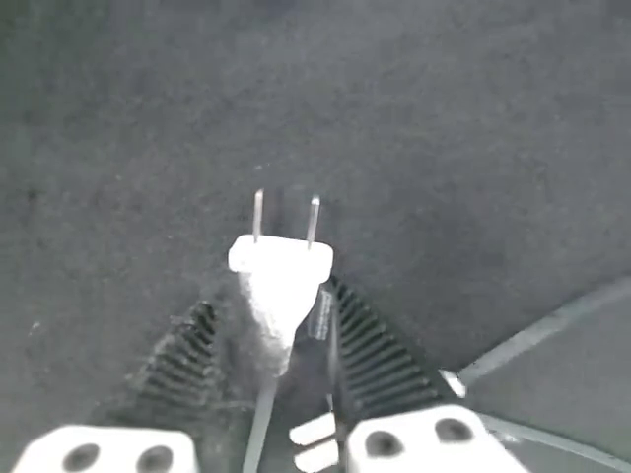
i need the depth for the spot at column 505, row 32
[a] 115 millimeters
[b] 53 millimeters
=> [a] 115 millimeters
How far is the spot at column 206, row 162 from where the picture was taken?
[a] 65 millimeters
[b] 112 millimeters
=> [b] 112 millimeters
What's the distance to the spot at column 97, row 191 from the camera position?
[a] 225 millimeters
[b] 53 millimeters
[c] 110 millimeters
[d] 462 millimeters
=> [c] 110 millimeters
